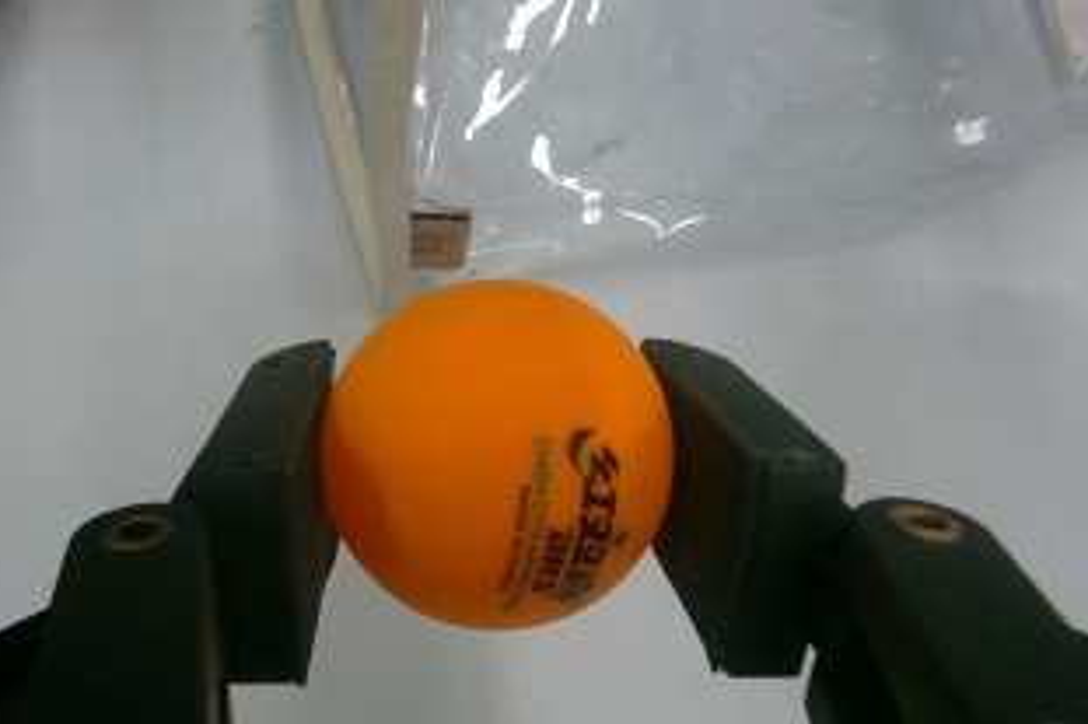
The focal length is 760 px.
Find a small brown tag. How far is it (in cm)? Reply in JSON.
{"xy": [435, 229], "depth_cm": 21.5}
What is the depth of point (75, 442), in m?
0.27
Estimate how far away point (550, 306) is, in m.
0.09
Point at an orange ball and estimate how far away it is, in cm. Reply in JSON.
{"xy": [498, 456], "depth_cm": 8.4}
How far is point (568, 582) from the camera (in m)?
0.09
